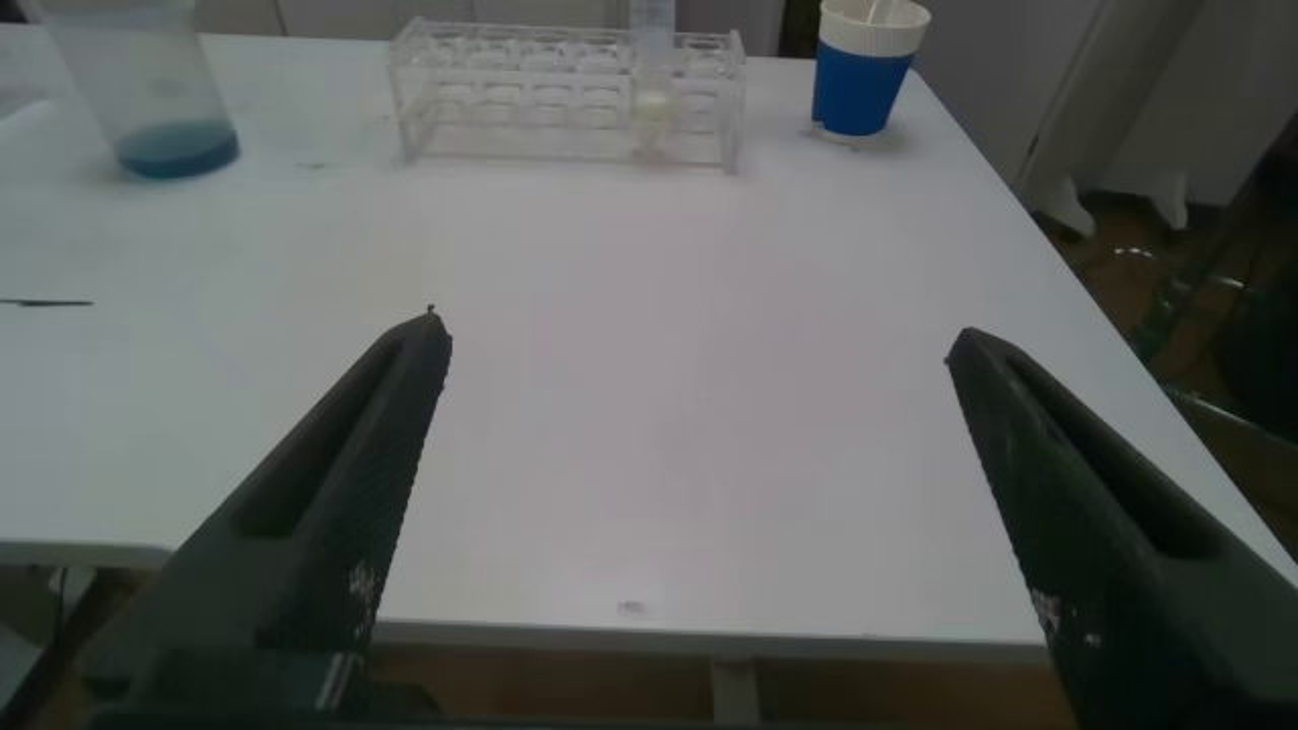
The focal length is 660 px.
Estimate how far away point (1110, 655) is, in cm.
7.9
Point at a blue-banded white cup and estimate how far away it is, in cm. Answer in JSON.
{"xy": [873, 29], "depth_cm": 44.7}
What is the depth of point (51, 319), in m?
0.337
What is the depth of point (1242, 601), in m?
0.070
